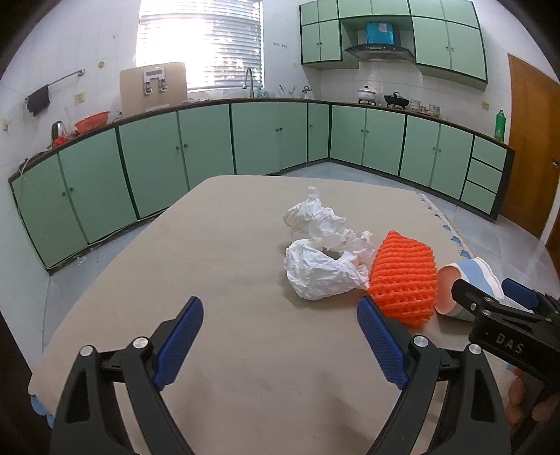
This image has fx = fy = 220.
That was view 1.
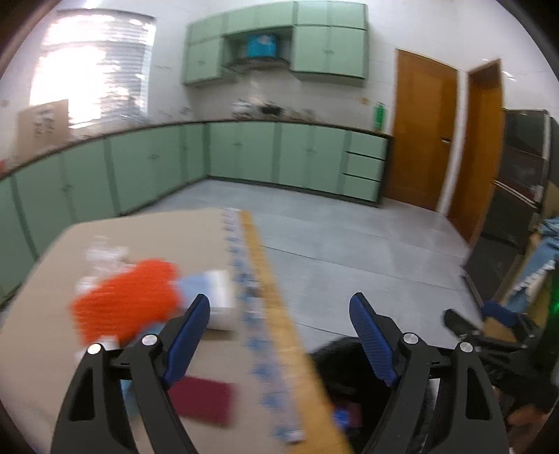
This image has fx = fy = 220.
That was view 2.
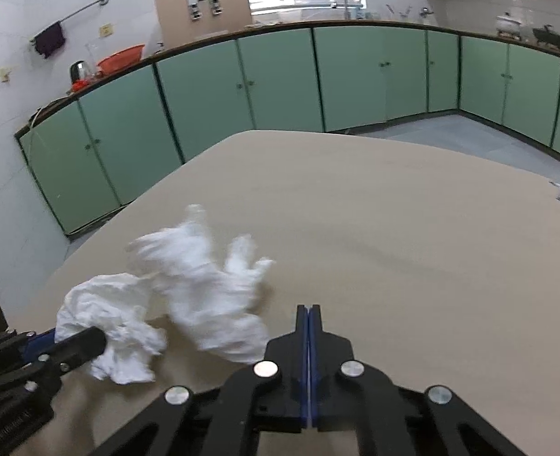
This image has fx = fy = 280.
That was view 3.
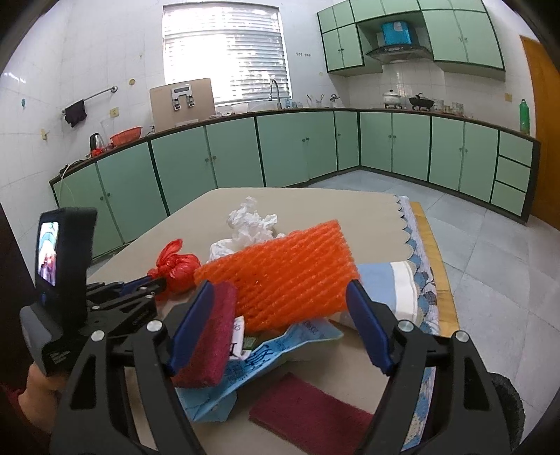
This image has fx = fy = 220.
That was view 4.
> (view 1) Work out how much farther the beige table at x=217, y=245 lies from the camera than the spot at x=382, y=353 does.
That's about 0.198 m.
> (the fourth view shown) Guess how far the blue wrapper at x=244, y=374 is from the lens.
I'd estimate 0.108 m.
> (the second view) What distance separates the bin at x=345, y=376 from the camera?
Estimated at 0.460 m.
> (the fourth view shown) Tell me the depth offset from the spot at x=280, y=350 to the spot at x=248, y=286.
That's about 0.028 m.
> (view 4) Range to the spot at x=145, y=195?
That's 1.352 m.
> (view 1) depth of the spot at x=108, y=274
That's 0.222 m.
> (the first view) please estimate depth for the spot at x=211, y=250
Roughly 0.267 m from the viewpoint.
